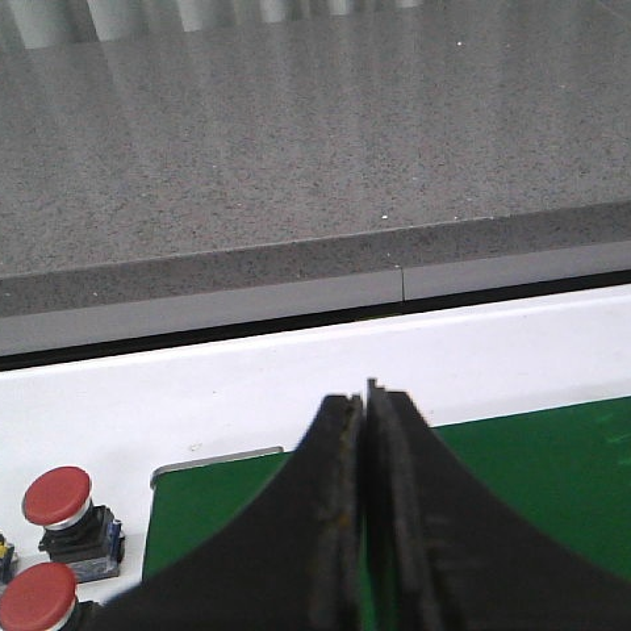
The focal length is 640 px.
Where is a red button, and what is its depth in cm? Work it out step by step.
Pixel: (37, 601)
Opposite edges: (1, 596), (75, 596)
Apparent span = 75 - 1 = 74 px
Real span ≈ 3.7 cm
Distance from the camera = focal length × real span / apparent span = 640 × 3.7 / 74 = 32.0 cm
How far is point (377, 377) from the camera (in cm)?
52.3
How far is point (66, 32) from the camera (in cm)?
100.7
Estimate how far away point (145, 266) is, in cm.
51.6
